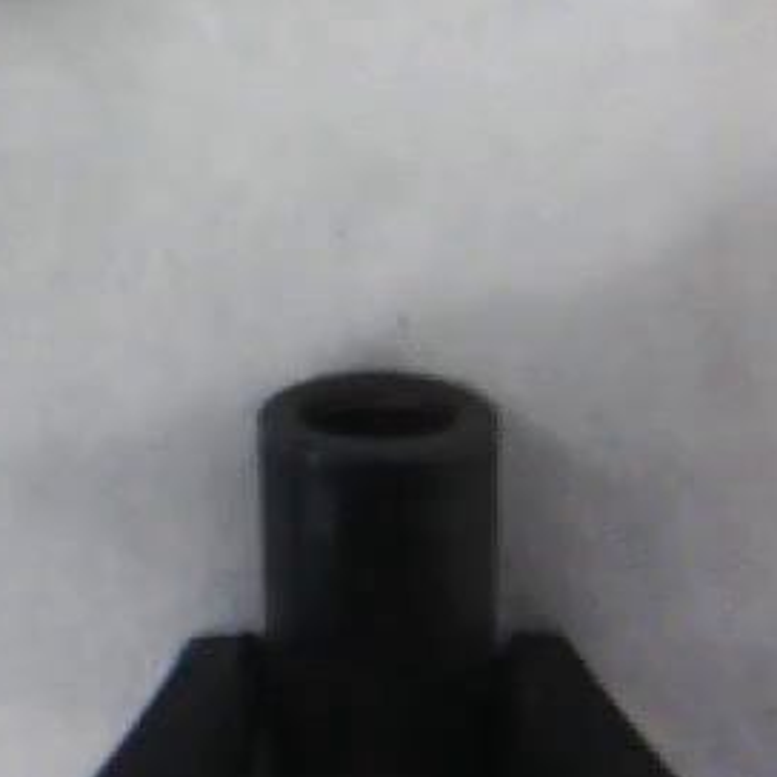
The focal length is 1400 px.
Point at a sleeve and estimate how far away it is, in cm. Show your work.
Position in the image: (375, 587)
Edge pixels: (267, 615), (495, 615)
Apparent span = 495 − 267 = 228 px
Actual span ≈ 1.8 cm
Distance from the camera = focal length × actual span / apparent span = 1400 × 1.8 / 228 = 11.1 cm
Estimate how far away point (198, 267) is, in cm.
11.3
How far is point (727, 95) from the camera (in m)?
0.109
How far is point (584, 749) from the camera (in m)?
0.096
